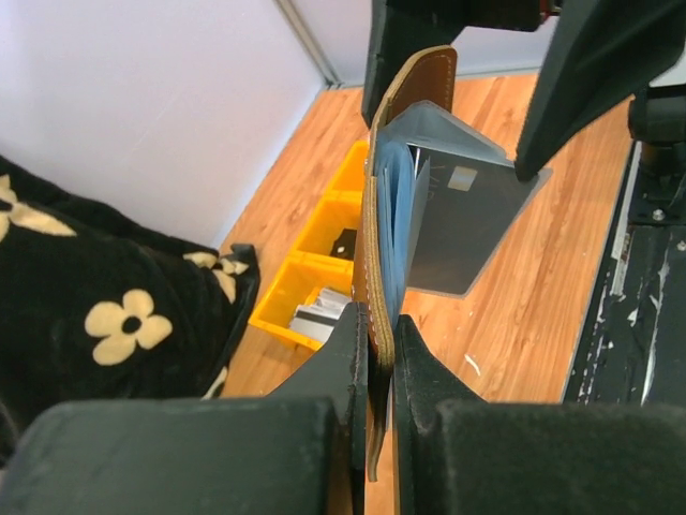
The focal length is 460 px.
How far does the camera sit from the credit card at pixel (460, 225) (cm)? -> 18.7 cm
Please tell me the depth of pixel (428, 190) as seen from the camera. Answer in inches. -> 6.8 in
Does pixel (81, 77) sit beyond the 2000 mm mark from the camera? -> No
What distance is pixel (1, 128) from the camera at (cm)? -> 69.9 cm
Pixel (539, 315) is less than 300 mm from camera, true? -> No
